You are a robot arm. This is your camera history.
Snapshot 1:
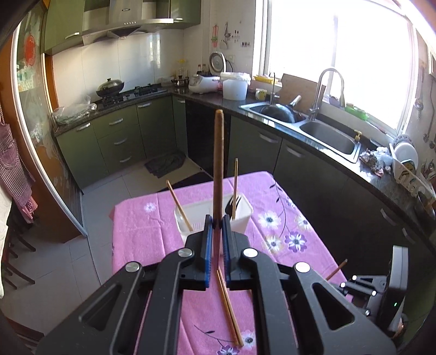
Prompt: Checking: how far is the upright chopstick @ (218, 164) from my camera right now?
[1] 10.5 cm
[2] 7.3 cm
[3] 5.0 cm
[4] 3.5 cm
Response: 1

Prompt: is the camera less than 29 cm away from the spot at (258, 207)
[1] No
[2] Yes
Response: 1

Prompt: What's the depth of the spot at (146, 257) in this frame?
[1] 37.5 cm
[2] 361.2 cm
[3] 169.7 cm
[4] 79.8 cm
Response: 1

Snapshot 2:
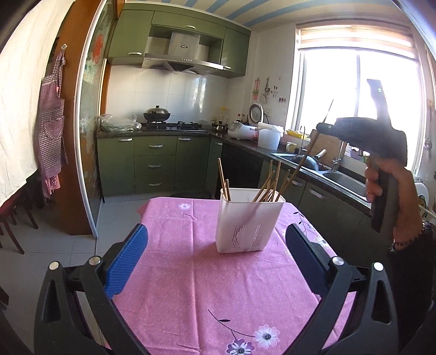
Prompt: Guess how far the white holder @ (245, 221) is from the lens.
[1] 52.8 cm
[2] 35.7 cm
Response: 2

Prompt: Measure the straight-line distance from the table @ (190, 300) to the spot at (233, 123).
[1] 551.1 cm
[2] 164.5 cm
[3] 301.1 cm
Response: 2

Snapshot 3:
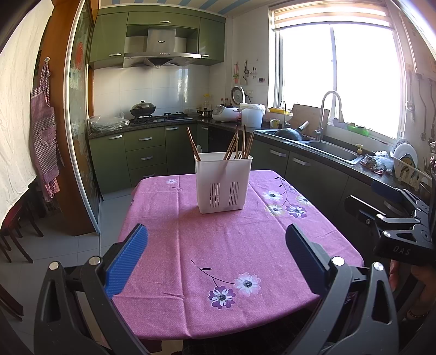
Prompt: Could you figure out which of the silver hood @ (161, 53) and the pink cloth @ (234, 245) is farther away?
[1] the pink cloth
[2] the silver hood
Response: 2

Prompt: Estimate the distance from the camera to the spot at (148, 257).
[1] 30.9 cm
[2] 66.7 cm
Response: 1

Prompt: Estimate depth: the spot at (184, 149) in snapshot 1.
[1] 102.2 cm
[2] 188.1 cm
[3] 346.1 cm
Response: 2

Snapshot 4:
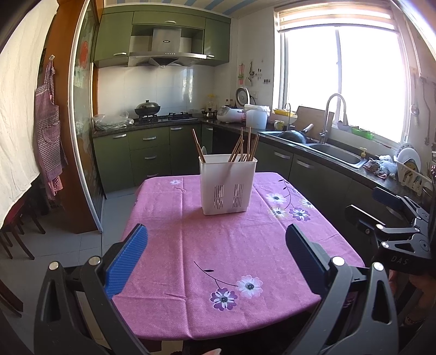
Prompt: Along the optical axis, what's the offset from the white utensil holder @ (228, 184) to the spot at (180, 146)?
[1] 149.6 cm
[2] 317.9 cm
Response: 1

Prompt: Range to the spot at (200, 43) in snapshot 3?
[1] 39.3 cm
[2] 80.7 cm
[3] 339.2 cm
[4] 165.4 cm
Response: 4

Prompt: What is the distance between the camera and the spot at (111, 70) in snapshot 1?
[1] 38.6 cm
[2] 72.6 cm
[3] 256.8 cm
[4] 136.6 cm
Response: 4

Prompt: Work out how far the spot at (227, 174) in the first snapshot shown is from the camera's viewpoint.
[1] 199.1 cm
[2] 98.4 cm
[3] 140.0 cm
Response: 3

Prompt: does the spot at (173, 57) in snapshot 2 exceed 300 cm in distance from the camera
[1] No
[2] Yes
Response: 1

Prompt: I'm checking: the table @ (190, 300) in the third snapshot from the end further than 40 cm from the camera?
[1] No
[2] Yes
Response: 1

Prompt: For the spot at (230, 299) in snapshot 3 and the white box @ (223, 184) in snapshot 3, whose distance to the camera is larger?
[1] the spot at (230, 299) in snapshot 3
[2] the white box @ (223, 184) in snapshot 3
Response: 2

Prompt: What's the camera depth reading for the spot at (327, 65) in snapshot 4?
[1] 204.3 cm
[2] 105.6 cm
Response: 2

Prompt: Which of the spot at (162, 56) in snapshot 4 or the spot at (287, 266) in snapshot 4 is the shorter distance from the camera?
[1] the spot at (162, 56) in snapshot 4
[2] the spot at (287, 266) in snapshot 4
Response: 2

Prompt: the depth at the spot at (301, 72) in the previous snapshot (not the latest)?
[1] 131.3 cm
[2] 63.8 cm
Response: 1

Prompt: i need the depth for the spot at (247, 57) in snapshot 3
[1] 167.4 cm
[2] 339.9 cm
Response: 1

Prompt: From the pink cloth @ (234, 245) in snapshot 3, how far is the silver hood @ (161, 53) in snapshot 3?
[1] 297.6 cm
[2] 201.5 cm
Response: 2

